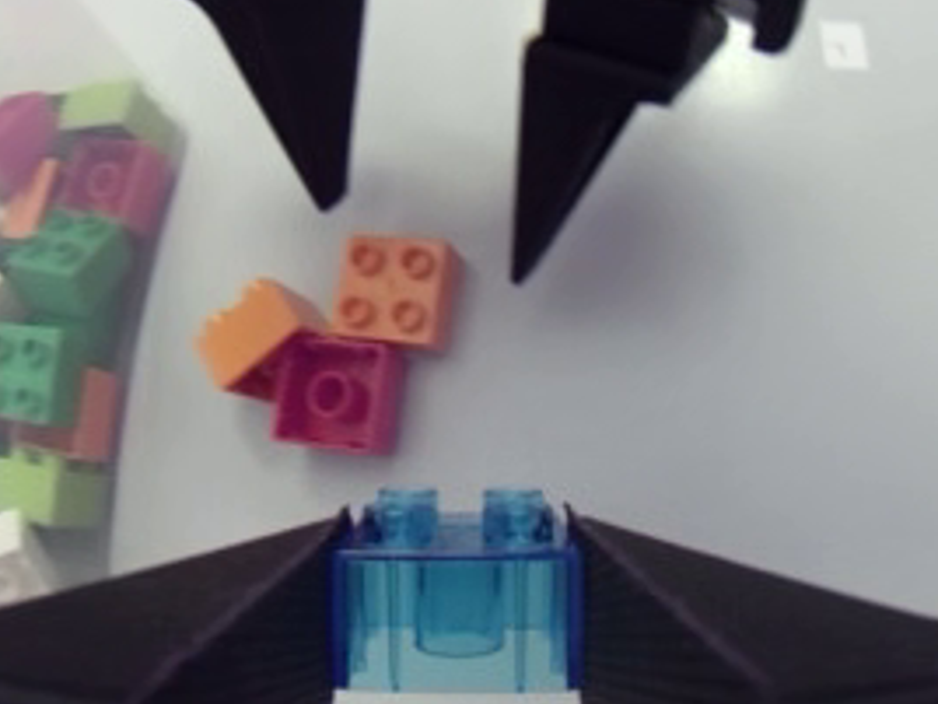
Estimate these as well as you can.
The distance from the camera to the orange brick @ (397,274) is 23 cm.
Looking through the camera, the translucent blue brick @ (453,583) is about 10 cm away.
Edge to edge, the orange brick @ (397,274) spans 3 cm.
